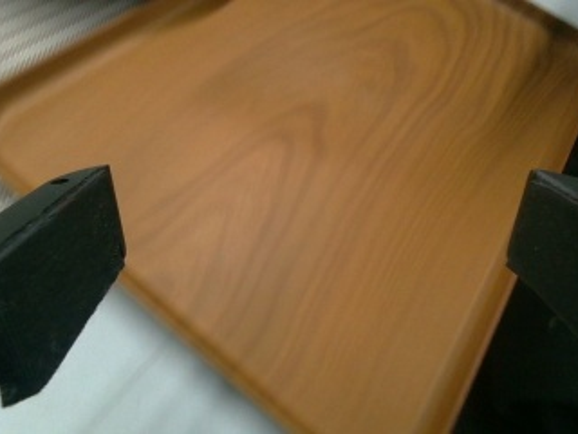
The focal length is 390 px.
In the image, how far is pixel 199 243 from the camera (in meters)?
0.19

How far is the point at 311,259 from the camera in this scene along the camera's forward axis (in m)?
0.19

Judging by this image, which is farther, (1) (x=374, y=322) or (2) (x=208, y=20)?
(2) (x=208, y=20)

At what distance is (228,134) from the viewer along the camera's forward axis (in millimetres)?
220

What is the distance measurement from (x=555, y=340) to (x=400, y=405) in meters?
0.09

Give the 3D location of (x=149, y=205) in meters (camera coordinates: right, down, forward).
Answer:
(-0.068, -0.006, 0.191)

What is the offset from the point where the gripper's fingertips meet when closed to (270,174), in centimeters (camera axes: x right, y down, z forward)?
(-1.5, -1.8, 10.4)

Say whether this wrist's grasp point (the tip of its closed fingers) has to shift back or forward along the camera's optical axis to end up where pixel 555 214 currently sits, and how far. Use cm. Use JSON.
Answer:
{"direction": "back", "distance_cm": 3.4}

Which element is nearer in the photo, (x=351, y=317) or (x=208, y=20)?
(x=351, y=317)

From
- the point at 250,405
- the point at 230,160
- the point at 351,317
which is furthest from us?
the point at 230,160

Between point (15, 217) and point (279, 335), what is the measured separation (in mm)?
127

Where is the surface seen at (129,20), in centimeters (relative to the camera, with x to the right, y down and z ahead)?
(-9.9, -12.1, 24.1)

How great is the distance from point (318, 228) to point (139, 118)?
115mm

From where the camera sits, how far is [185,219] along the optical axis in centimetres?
19.1

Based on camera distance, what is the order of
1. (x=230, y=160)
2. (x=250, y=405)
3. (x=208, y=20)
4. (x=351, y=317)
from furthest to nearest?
(x=208, y=20) → (x=230, y=160) → (x=351, y=317) → (x=250, y=405)

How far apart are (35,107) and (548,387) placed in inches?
11.53

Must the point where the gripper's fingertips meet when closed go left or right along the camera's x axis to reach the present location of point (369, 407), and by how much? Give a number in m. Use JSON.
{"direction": "right", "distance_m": 0.029}

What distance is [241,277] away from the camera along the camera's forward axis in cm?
18.2

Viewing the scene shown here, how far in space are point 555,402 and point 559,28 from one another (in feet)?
0.99

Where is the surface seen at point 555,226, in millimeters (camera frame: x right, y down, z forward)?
(50, 2, 74)

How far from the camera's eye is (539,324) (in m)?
0.20

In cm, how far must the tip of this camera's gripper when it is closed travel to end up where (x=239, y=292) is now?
8.5

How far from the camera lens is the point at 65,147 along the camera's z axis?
0.20m

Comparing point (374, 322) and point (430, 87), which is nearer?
point (374, 322)

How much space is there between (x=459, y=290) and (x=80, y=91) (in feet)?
0.75

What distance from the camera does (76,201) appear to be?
2.84 inches

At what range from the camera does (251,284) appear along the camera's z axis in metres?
0.18
